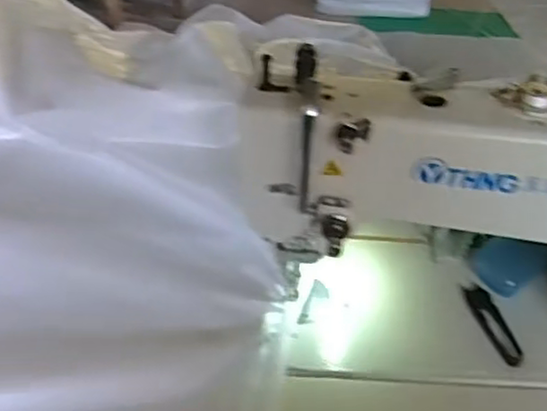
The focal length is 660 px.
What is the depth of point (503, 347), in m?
0.619
